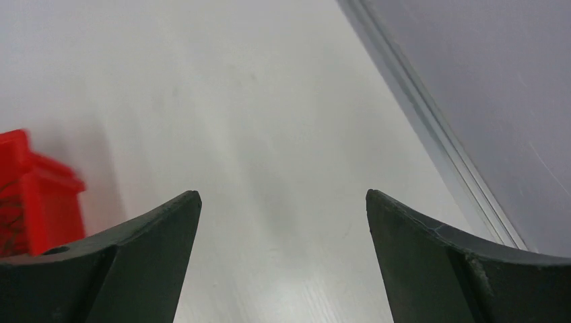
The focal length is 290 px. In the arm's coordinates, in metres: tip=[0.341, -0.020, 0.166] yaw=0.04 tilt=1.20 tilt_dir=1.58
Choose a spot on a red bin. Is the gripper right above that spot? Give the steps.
Red bin: pixel (40, 184)
Spot straight below the gripper: (268, 225)
Offset right in the image ≈ -0.175 m
Offset up in the image ≈ 0.020 m
Image right, in the arm's axes = (cos(yaw), sin(yaw)) = (cos(0.04), sin(0.04)) = (0.999, 0.040)
Image up, in the arm's axes = (-sin(yaw), cos(yaw)) = (-0.040, 0.999)
Move = offset right × image right + offset up × image up = -0.175 × (0.999, 0.040) + 0.020 × (-0.040, 0.999) = (-0.176, 0.013) m
Target = tip + move = (0.341, -0.020) + (-0.176, 0.013) = (0.165, -0.007) m
Distance to move = √((-0.176)² + 0.013²) = 0.176 m
Lined up (within 0.02 m)? 0.176 ≥ 0.02, so no
